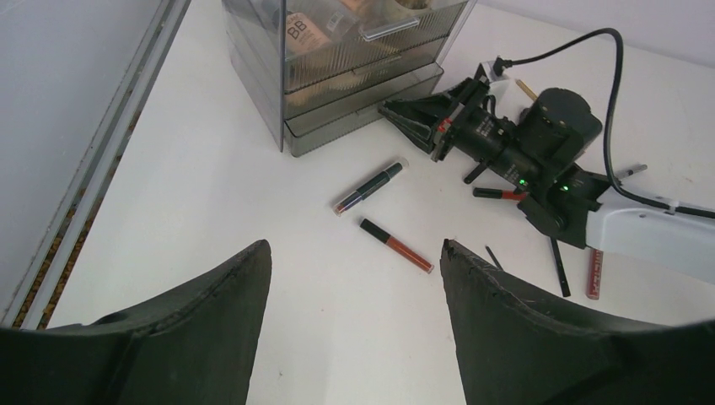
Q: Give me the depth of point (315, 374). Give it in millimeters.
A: Around 384 millimeters.
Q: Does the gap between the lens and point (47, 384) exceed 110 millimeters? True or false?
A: False
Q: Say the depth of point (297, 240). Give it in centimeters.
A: 43.4 centimeters from the camera.
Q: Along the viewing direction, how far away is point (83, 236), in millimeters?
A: Roughly 404 millimeters.
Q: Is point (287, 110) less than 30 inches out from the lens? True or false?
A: True
